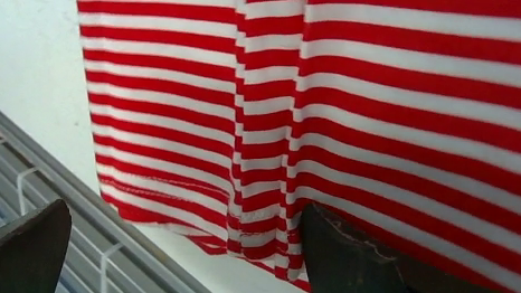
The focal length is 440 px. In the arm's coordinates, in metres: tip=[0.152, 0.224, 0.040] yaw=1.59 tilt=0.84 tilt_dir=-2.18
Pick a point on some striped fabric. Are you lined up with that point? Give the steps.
Striped fabric: at (346, 49)
Where the gripper would land if lowered straight down: (232, 188)
Offset right in the picture ≈ 0.038 m
Offset up in the picture ≈ 0.057 m
Picture right, in the arm's axes = (cos(yaw), sin(yaw)) = (cos(1.59), sin(1.59)) = (-0.019, 1.000)
Picture up, in the arm's axes = (-sin(yaw), cos(yaw)) = (-1.000, -0.019)
Move = offset right · picture right + offset up · picture up = 0.038 · (-0.019, 1.000) + 0.057 · (-1.000, -0.019) = (-0.058, 0.037) m
New position = tip + move = (0.152, 0.224) + (-0.058, 0.037) = (0.094, 0.261) m
Length of the move = √((-0.058)² + 0.037²) = 0.069 m
Lined up (within 0.02 m)? 0.069 ≥ 0.02, so no
